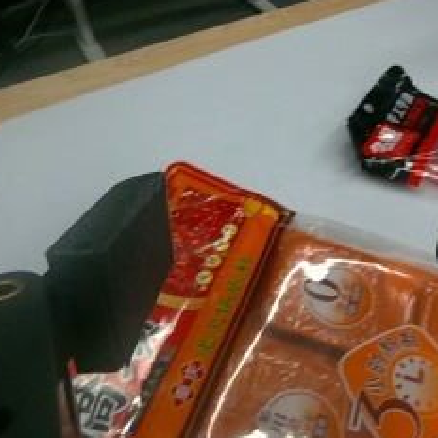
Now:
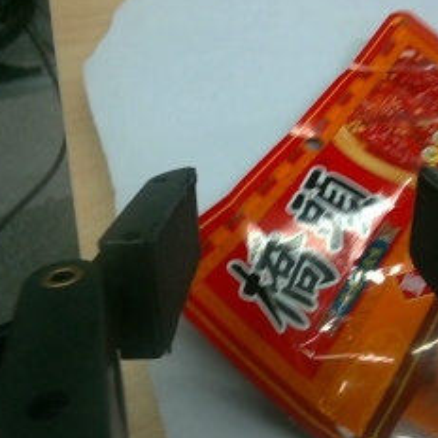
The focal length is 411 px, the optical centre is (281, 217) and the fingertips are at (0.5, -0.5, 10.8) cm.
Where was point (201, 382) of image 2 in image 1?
out of view
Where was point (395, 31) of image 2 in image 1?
[175, 177]
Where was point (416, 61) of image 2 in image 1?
[195, 197]
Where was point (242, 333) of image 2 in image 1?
out of view
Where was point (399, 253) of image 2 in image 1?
[174, 369]
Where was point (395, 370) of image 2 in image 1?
out of view
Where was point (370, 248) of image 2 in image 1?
[154, 369]
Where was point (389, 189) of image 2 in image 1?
[171, 315]
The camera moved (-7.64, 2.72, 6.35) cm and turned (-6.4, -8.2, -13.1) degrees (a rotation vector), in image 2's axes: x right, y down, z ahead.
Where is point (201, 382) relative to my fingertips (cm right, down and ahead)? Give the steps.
Same point in image 1: out of view, so can't triangulate
Estimated depth ≈ 12.9 cm
Right of the camera = (x − centre x) × depth / focal length = (201 − 281) × 12.9 / 411 = -2.5 cm
Down from the camera = (y − centre y) × depth / focal length = (382 − 217) × 12.9 / 411 = 5.2 cm
From the fingertips = (right, down, depth) − fingertips = (-2.5, 5.2, 12.9) − (0.5, -0.5, 10.8) = (-3.0, 5.7, 2.1) cm
Between the fingers? no
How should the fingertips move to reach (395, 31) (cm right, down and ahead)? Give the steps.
Same point in image 1: (175, 177)
Lens distortion: small
Corrected for the turn = (175, 177) rotated by (6.4, 8.2, 13.1) degrees = (251, 115)
Disparity in x = 251 − 395 = -144 px
Pixels from centre = 251 − 281 = -30 px
Depth = (focal length × move right − pixels from centre × move ahead) / disparity = (411 × (-7.64) − (-30) × 6.35) / (-144) = (-3140.04 − (-190.5)) / (-144) = -2949.54 / (-144) = 20.5 cm
Right of the camera = (x − centre x) × depth / focal length = (395 − 281) × 20.5 / 411 = 5.7 cm
Down from the camera = (y − centre y) × depth / focal length = (31 − 217) × 20.5 / 411 = -9.3 cm
From the fingertips = (right, down, depth) − fingertips = (5.7, -9.3, 20.5) − (0.5, -0.5, 10.8) = (5.2, -8.8, 9.7) cm
Between the fingers? no
